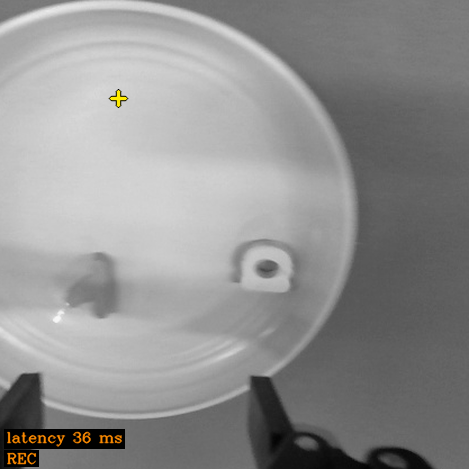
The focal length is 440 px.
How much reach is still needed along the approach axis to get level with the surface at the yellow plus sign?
Approx. 0.029m.

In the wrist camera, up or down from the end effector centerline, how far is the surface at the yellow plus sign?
Estimate: 0.113m up.

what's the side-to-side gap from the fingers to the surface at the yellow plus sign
It's 0.013m to the left.

